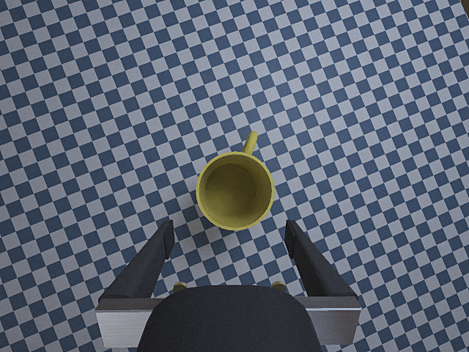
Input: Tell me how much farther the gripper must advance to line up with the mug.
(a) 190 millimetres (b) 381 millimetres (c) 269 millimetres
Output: a
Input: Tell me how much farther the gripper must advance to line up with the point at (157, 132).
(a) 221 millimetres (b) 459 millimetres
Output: a
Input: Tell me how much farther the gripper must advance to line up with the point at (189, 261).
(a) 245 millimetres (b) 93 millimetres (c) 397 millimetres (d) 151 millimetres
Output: d
